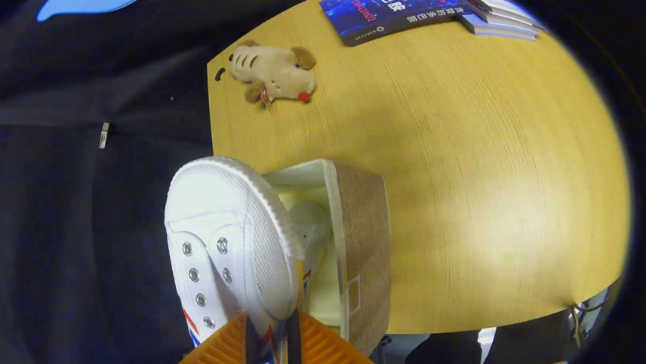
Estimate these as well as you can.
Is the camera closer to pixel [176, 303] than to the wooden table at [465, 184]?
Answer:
No
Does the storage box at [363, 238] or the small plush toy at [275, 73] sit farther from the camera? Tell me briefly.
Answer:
the small plush toy
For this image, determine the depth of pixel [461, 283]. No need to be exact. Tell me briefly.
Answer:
Roughly 287 mm.
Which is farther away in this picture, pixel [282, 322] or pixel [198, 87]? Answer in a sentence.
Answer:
Pixel [198, 87] lies farther out.
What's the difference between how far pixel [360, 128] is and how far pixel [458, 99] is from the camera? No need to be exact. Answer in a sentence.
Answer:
It's 79 mm farther away.
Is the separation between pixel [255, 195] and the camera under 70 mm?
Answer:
No
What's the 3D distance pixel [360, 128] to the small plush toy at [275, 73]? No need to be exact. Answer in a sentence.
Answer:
That's roughly 192 mm.
